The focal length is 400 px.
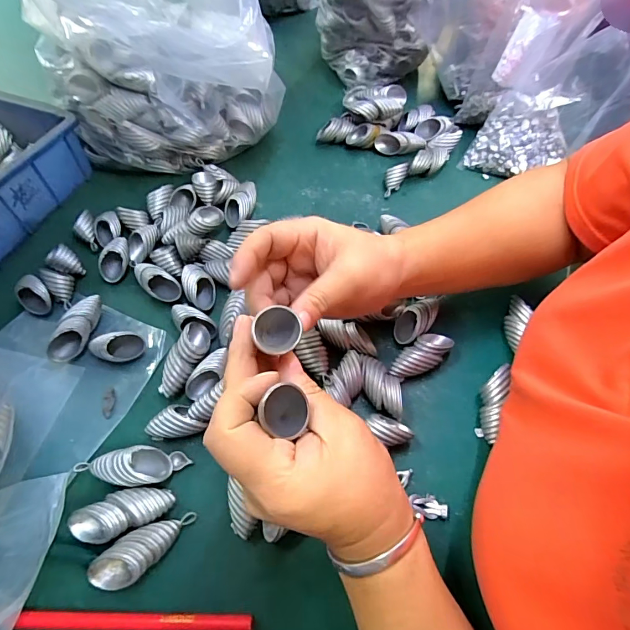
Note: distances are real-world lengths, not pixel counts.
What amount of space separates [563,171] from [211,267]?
31.2cm

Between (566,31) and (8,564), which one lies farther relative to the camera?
(566,31)

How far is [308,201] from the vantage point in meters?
0.463

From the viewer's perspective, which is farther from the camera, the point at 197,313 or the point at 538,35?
the point at 538,35

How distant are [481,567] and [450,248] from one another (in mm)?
202

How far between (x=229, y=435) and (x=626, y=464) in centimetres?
16.1

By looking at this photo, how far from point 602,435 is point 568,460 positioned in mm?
20

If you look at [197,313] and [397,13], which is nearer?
[197,313]

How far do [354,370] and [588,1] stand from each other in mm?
459

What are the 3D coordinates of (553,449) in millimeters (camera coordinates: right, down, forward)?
(118, 66, 197)

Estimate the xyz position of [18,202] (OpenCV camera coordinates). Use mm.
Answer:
(-298, -113, 402)

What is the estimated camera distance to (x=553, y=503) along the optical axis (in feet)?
0.594

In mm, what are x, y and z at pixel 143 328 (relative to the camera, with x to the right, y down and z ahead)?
(-158, 12, 368)

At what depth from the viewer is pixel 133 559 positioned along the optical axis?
0.830 ft

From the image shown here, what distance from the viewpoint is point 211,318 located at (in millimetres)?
373

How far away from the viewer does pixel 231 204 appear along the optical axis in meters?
0.436

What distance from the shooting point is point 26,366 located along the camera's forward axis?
344mm

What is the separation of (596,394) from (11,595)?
351 millimetres

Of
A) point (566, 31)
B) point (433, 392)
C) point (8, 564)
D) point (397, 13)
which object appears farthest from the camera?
point (397, 13)

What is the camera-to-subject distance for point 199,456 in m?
0.311

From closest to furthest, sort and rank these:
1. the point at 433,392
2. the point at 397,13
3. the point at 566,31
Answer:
1. the point at 433,392
2. the point at 566,31
3. the point at 397,13

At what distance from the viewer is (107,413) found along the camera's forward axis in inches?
12.84

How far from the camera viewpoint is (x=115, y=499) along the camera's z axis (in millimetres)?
276
